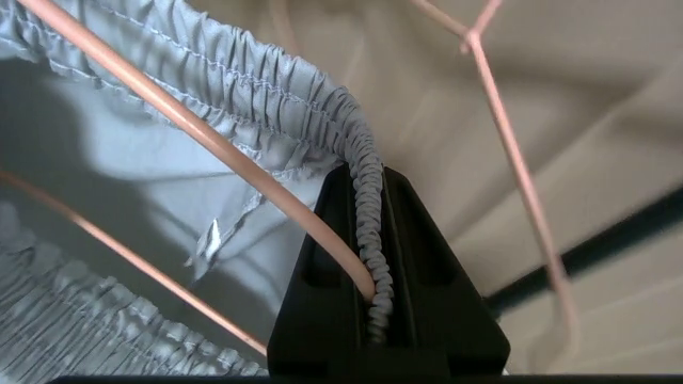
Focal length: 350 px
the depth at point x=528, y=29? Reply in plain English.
Point x=528, y=29 is at a depth of 32.1 centimetres.
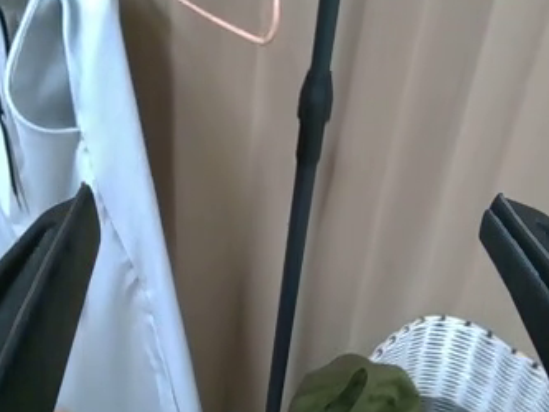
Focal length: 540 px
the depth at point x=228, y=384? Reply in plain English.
Point x=228, y=384 is at a depth of 110.1 centimetres.
